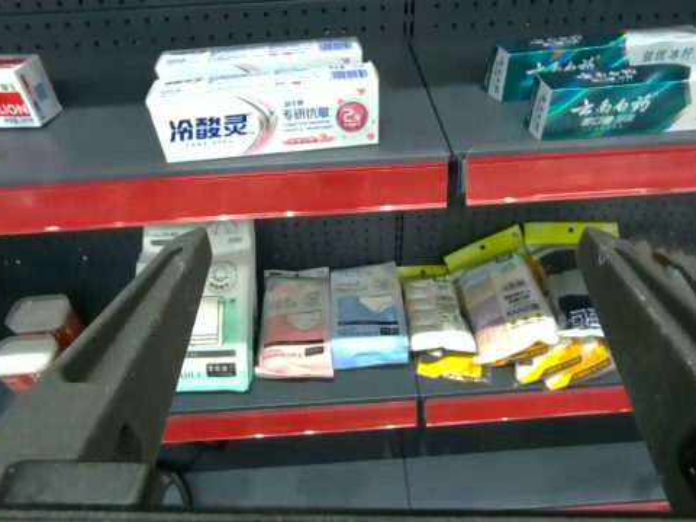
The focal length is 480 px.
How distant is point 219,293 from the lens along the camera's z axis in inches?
28.83

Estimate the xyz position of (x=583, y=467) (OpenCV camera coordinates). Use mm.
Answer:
(512, 449, 1032)

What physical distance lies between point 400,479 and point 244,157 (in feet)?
2.773

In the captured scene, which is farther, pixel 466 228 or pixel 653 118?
pixel 466 228

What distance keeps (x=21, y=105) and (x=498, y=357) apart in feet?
2.138

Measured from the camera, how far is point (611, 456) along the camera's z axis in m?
1.046

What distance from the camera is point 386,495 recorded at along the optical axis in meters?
1.002

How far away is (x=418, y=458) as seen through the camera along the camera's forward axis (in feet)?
3.434

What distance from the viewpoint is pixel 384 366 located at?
29.16 inches

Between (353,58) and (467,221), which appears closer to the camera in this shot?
(353,58)

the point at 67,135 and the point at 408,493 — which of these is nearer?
the point at 67,135

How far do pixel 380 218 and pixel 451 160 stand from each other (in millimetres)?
405

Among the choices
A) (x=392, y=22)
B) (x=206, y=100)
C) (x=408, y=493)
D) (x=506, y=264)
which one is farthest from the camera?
(x=408, y=493)

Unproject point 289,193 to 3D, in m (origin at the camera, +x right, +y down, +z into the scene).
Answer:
(-0.049, -0.057, 0.406)

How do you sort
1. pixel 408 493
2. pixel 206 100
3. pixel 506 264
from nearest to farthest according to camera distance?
pixel 206 100
pixel 506 264
pixel 408 493

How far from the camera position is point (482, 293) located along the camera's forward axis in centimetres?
78.6

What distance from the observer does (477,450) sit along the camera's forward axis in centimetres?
105.7

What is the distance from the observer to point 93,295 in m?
0.885

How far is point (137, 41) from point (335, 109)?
1.213 feet

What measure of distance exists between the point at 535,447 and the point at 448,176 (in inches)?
34.58

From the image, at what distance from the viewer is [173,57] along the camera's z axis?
1.462 ft

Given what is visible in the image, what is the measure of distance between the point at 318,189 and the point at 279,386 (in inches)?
16.17

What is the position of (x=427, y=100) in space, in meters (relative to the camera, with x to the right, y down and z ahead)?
(0.081, -0.164, 0.488)
